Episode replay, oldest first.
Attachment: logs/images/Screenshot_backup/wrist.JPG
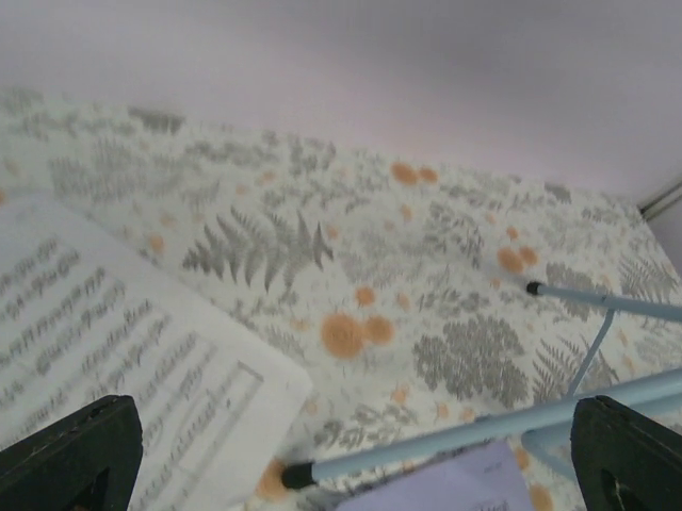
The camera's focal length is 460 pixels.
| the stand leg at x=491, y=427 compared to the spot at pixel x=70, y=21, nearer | The stand leg at x=491, y=427. |
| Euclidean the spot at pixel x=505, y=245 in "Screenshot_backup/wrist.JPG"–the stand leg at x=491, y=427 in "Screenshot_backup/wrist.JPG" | 0.37 m. |
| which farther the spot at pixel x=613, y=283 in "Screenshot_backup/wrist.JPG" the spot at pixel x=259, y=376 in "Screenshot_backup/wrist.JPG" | The spot at pixel x=613, y=283 in "Screenshot_backup/wrist.JPG". |
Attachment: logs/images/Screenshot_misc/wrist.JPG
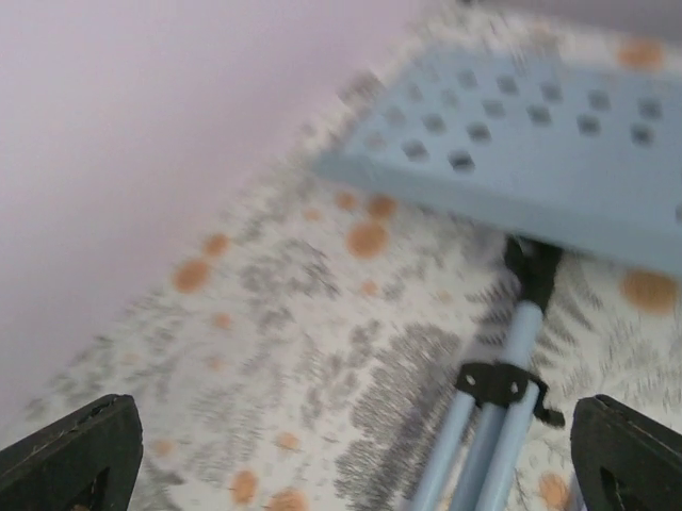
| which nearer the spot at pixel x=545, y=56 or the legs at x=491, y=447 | The legs at x=491, y=447. |
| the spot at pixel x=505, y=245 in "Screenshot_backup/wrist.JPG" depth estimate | 0.62 m. |
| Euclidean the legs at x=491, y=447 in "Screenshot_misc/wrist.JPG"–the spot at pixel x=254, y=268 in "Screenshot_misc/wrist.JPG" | 0.27 m. |
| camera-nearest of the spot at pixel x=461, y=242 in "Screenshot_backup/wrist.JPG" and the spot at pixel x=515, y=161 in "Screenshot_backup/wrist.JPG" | The spot at pixel x=461, y=242 in "Screenshot_backup/wrist.JPG". |
